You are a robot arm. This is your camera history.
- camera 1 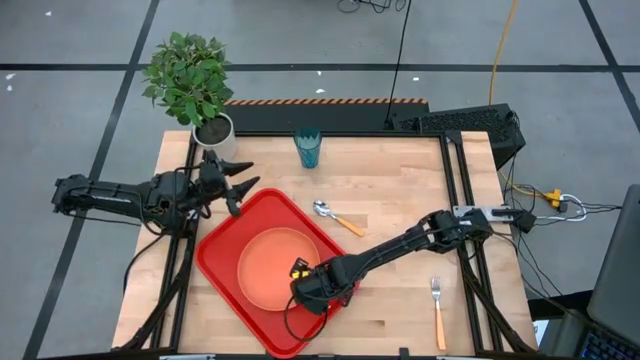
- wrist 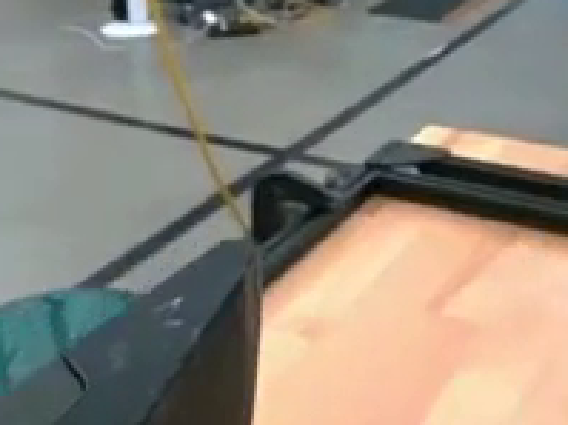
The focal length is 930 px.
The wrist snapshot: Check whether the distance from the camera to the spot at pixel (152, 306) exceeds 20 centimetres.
no
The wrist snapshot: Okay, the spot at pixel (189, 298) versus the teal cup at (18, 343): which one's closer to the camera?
spot at pixel (189, 298)
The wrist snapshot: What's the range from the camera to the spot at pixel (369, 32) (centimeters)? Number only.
448.3
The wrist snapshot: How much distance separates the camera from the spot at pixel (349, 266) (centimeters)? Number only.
71.9
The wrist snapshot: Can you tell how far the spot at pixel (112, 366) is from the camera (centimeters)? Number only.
7.4
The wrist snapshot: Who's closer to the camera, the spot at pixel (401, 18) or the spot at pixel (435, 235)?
spot at pixel (435, 235)
